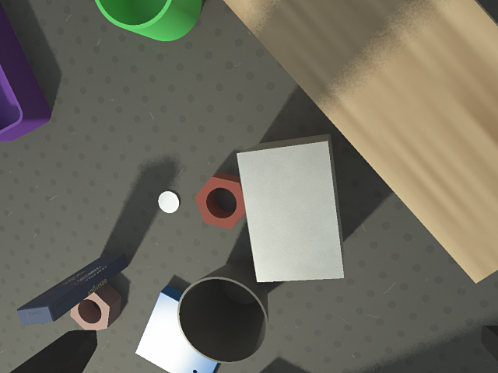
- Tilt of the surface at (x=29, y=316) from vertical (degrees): 90
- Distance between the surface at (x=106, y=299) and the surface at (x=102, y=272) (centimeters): 4.4
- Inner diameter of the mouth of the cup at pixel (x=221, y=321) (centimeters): 6.4
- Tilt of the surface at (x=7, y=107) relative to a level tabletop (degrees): 0
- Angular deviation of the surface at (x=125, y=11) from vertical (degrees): 0
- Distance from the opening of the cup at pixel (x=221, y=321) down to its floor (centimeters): 6.2
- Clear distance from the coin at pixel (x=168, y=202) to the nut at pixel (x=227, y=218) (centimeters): 2.3
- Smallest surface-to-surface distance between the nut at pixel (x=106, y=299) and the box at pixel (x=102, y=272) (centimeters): 1.1
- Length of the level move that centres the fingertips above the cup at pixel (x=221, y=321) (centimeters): 10.7
